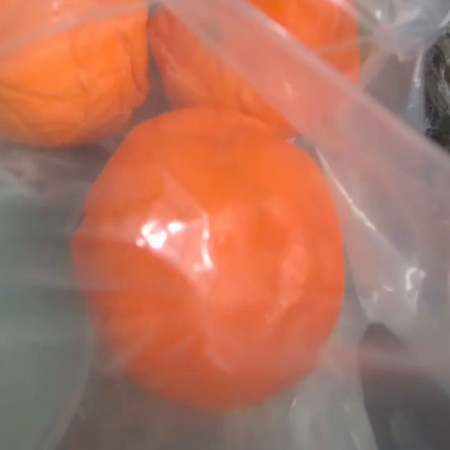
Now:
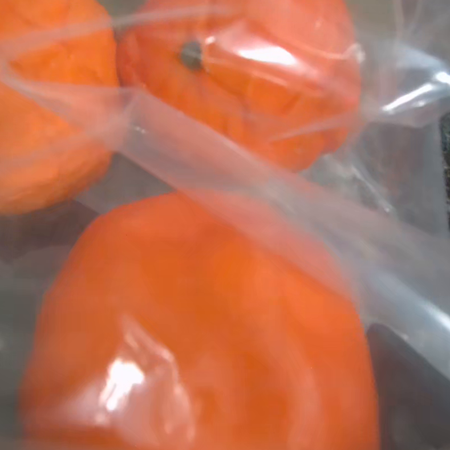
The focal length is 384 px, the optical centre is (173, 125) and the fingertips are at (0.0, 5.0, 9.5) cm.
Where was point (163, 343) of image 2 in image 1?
[197, 200]
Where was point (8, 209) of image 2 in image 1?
[43, 139]
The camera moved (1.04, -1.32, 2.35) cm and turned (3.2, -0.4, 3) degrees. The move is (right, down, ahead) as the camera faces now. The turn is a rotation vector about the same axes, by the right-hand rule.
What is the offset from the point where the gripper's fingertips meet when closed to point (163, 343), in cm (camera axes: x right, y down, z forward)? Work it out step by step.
In image 1: (197, 200)
Lens distortion: small
With the camera's turn undone = (197, 200) rotated by (-3.2, 0.4, -3) degrees = (205, 221)
Parallax in y = 221 - 343 = -122 px
Pixels from centre = 221 - 125 = 96 px
Depth = (focal length · move down - pixels from centre · move ahead) / parallax = (384 · (-1.32) - 96 · 2.35) / (-122) = (-506.88 - 225.6) / (-122) = -732.48 / (-122) = 6.0 cm
Right of the camera ≈ -0.1 cm
Down from the camera ≈ 3.2 cm
Offset = (right, down, depth) - fingertips = (-0.1, 3.2, 6.0) - (0.0, 5.0, 9.5) = (-0.1, -1.8, -3.5) cm
If I closed now, would that point be between the fingertips? no
